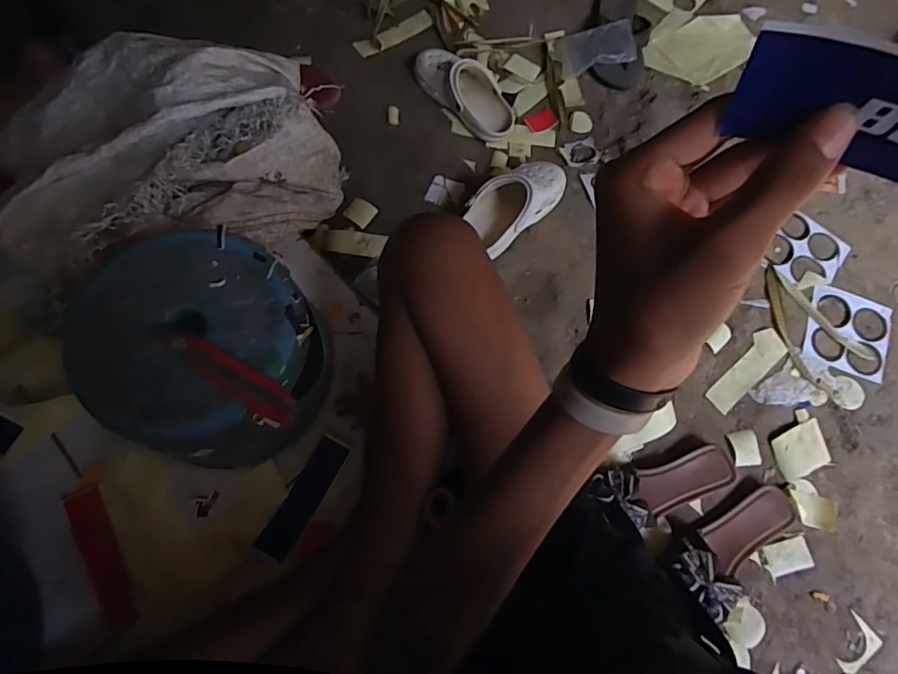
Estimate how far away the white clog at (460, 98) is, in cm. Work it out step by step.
Edge pixels: (418, 52), (509, 133)
True span ≈ 23.1 cm
Span in pixels = √((509 − 418)² + (133 − 52)²) = 122 px
Focal length ≈ 500 px
Distance from the camera = focal length × true span ÷ span in pixels = 500 × 23.1 ÷ 122 = 94.7 cm
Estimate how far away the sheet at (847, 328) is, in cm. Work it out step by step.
Edge pixels: (807, 320), (889, 347)
True span ≈ 14.3 cm
Span in pixels = √((889 − 807)² + (347 − 320)²) = 86 px
Distance from the camera = focal length × true span ÷ span in pixels = 500 × 14.3 ÷ 86 = 83.1 cm
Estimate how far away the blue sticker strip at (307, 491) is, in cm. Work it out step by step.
Edge pixels: (339, 440), (266, 555)
True span ≈ 16.7 cm
Span in pixels = √((339 − 266)² + (555 − 440)²) = 136 px
Distance from the camera = focal length × true span ÷ span in pixels = 500 × 16.7 ÷ 136 = 61.4 cm
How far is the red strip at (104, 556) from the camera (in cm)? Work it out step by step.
Edge pixels: (78, 489), (126, 626)
True span ≈ 17.2 cm
Span in pixels = √((126 − 78)² + (626 − 489)²) = 145 px
Distance from the camera = focal length × true span ÷ span in pixels = 500 × 17.2 ÷ 145 = 59.3 cm
